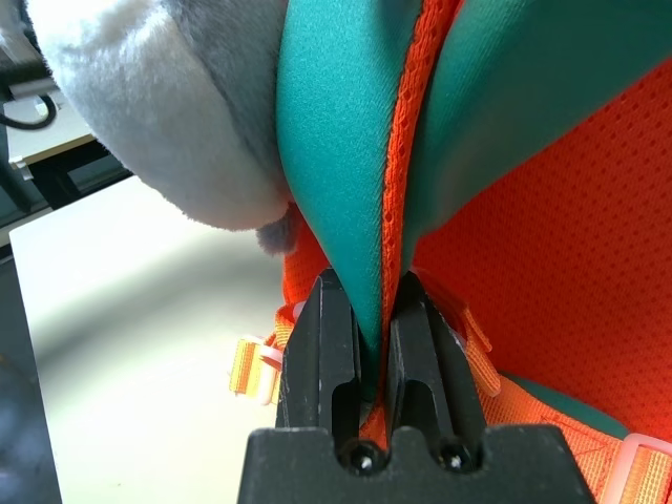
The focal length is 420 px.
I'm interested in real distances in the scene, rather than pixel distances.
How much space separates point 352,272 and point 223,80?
6.3 cm

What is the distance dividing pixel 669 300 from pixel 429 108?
0.375ft

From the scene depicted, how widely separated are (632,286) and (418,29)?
11.8cm

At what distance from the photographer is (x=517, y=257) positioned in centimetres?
15.1

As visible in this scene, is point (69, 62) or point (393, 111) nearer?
point (393, 111)

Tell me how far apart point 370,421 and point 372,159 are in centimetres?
6.3

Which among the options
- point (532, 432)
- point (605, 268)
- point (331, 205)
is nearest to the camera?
point (532, 432)

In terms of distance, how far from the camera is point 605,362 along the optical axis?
15.1cm

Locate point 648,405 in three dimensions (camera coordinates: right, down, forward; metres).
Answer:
(0.114, 0.056, 0.145)

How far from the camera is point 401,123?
0.078m

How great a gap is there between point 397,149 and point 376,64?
1.6 centimetres

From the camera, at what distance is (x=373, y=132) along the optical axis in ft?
0.266

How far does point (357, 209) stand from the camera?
3.53 inches

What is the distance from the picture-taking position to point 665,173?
0.116 metres

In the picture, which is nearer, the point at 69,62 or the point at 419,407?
the point at 419,407

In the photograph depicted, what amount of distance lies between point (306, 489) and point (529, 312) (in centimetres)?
13.3

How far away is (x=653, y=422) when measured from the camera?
0.477 ft

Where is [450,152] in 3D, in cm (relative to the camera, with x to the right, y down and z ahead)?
(2.4, -1.9, 8.2)

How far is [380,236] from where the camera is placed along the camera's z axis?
89mm

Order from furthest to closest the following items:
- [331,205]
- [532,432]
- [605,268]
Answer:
1. [605,268]
2. [331,205]
3. [532,432]

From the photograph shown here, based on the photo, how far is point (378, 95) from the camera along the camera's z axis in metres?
0.078

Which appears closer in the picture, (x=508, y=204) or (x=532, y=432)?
(x=532, y=432)

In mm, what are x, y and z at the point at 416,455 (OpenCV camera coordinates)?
(13, 31, 61)
